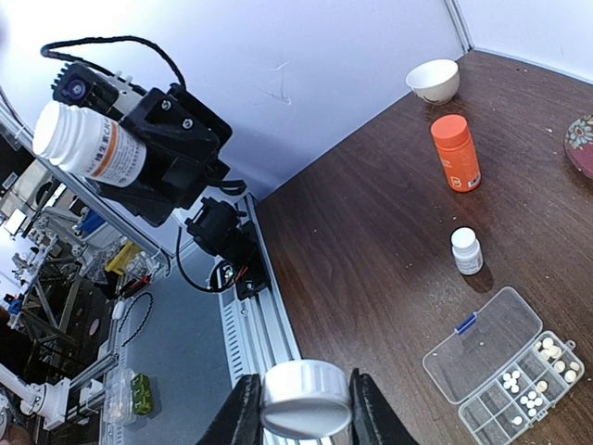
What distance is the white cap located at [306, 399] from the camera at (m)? It's 0.075 metres away.
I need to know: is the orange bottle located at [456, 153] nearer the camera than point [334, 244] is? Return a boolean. True
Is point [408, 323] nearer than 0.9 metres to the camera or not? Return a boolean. True
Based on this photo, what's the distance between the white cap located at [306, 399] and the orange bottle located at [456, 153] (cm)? I'd say 39.0 centimetres.
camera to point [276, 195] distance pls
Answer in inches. Point [276, 195] sits about 28.0 inches away.
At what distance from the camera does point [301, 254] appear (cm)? Around 54.6 centimetres.
